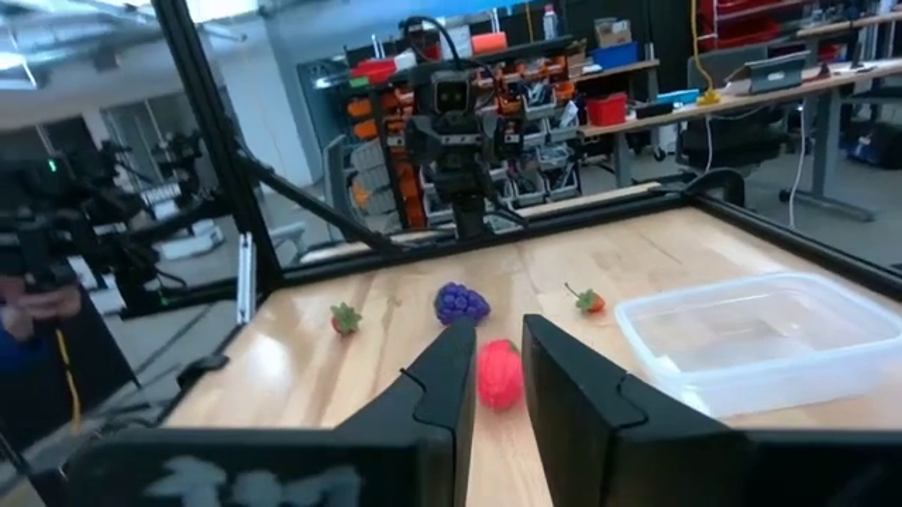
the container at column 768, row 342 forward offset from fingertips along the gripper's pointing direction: 24.8 centimeters
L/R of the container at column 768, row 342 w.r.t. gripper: right
